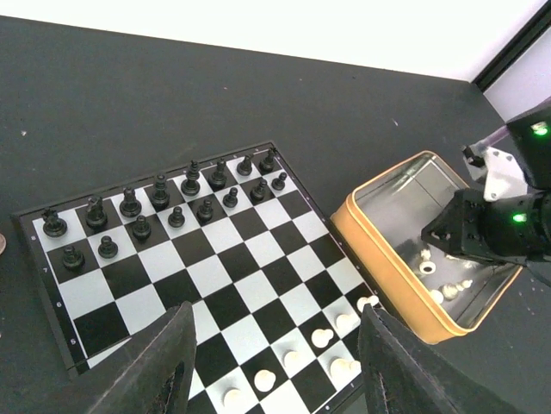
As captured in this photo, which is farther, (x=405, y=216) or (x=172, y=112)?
(x=405, y=216)

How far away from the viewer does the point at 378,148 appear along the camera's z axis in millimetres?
512

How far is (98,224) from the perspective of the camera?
0.297m

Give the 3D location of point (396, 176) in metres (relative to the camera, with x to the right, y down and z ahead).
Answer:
(0.169, -0.046, 0.475)

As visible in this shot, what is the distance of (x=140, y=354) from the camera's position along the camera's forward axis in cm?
6.4

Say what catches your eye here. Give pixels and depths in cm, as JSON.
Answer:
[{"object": "gold-rimmed square tin", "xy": [383, 289], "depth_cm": 36.5}]

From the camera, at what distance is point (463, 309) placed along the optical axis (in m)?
0.393

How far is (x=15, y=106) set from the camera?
35.8 centimetres

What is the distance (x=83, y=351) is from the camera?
24.8 cm

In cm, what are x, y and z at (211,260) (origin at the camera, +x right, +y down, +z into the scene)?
(-6.1, 4.8, 31.6)

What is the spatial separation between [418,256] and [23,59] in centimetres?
53.1

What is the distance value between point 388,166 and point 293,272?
0.830 ft

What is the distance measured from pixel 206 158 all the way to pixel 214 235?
0.324 feet

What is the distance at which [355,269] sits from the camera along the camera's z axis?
362 mm

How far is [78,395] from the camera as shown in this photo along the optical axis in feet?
0.168

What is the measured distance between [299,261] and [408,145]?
316mm

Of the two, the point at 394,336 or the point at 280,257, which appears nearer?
the point at 394,336
